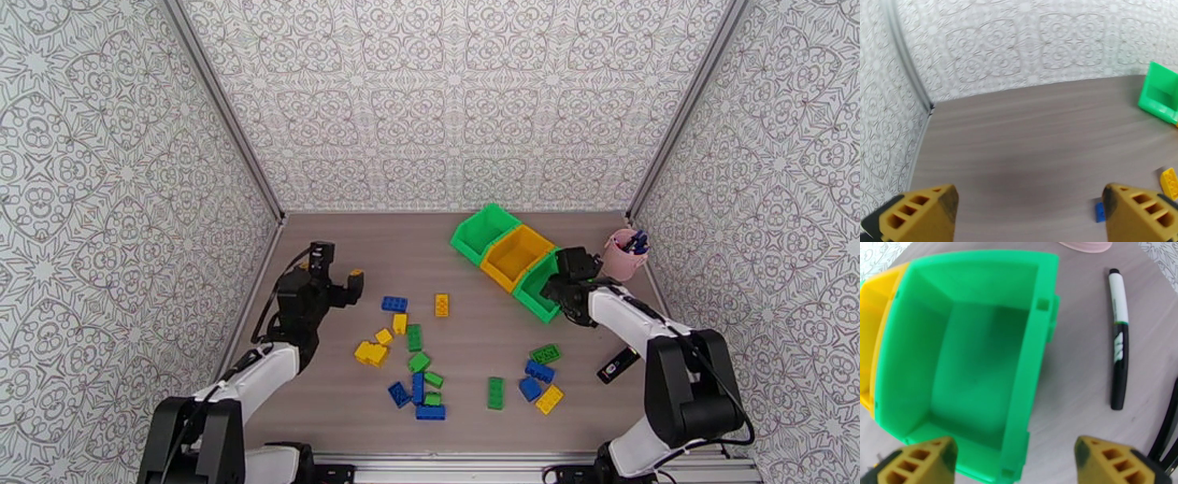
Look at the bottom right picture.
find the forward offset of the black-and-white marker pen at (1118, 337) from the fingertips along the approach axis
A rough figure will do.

about 7 cm

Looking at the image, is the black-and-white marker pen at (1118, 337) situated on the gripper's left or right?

right

